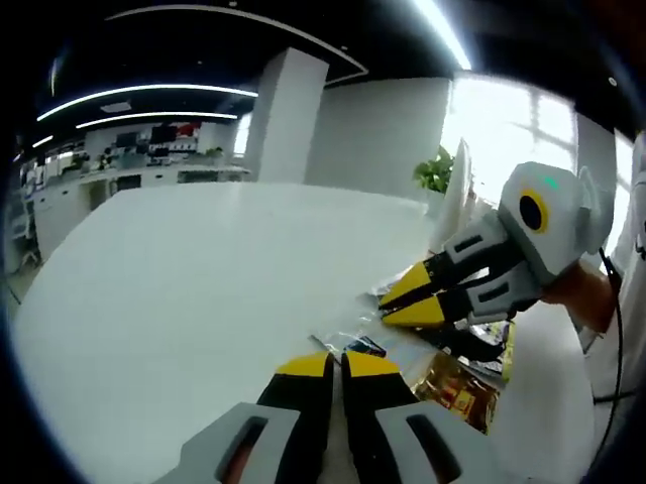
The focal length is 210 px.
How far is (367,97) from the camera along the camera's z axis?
2.477 m

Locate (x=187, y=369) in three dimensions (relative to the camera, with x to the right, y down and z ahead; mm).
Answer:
(-78, 62, 82)

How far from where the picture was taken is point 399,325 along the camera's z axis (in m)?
0.151

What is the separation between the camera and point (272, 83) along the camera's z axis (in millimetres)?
2023

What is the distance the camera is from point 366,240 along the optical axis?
13.53 inches

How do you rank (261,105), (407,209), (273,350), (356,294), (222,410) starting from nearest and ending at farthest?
(222,410)
(273,350)
(356,294)
(407,209)
(261,105)

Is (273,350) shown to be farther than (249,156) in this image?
No

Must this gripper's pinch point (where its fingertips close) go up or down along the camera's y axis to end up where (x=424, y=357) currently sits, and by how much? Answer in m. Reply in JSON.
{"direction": "down", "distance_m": 0.022}

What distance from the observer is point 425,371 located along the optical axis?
0.376 feet

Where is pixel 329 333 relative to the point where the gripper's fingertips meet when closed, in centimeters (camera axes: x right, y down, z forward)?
(0.0, 0.3, 1.4)

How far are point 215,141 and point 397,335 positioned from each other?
5.638 metres

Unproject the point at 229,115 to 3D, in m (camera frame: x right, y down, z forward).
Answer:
(-2.529, -3.389, 3.975)

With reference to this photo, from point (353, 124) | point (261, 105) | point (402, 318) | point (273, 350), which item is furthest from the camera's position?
point (353, 124)

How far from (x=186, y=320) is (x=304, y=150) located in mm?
2924

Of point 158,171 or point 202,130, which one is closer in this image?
point 158,171

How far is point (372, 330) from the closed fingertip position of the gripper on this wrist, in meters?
0.041

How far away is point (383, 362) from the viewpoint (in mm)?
89

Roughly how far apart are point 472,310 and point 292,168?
9.382ft

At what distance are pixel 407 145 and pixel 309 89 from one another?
1501 mm

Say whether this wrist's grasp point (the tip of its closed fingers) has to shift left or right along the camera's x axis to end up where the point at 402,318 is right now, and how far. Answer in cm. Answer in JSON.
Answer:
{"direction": "right", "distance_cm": 5.4}

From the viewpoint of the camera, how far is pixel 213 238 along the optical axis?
0.241m

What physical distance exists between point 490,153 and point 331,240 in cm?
248.8

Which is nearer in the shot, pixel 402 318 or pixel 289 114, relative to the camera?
pixel 402 318

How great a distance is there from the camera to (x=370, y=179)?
9.009ft

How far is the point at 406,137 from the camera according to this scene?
7.501 feet

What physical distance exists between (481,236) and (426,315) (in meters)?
0.081

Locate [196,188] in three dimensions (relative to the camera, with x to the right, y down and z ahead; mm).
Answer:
(-440, -212, 564)
